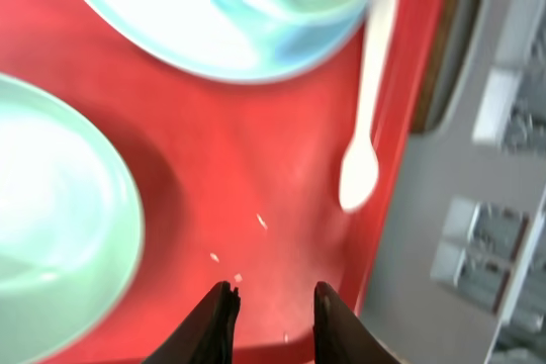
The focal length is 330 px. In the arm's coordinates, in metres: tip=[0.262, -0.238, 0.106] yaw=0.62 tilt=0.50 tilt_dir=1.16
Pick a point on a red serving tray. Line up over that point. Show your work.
Red serving tray: pixel (231, 148)
Going straight down, the gripper lands at: (193, 203)
Gap right in the image ≈ 0.024 m
Gap up in the image ≈ 0.032 m
Image right, in the arm's axes = (cos(yaw), sin(yaw)) = (cos(0.62), sin(0.62)) = (0.814, 0.581)
Image up, in the arm's axes = (-sin(yaw), cos(yaw)) = (-0.581, 0.814)
Move = gap right · image right + gap up · image up = 0.024 · (0.814, 0.581) + 0.032 · (-0.581, 0.814) = (0.001, 0.040) m
Target = tip + move = (0.262, -0.238) + (0.001, 0.040) = (0.263, -0.198) m
Distance to move = √(0.001² + 0.040²) = 0.040 m
Lined up before moving (within 0.02 m)? 0.040 ≥ 0.02, so no
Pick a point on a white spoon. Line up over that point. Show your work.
White spoon: pixel (359, 173)
Going straight down, the gripper lands at: (193, 203)
Gap right in the image ≈ 0.115 m
Gap up in the image ≈ 0.011 m
Image right, in the arm's axes = (cos(yaw), sin(yaw)) = (cos(0.62), sin(0.62)) = (0.814, 0.581)
Image up, in the arm's axes = (-sin(yaw), cos(yaw)) = (-0.581, 0.814)
Move = gap right · image right + gap up · image up = 0.115 · (0.814, 0.581) + 0.011 · (-0.581, 0.814) = (0.087, 0.076) m
Target = tip + move = (0.262, -0.238) + (0.087, 0.076) = (0.349, -0.162) m
Distance to move = √(0.087² + 0.076²) = 0.116 m
Lined up before moving (within 0.02 m)? 0.116 ≥ 0.02, so no
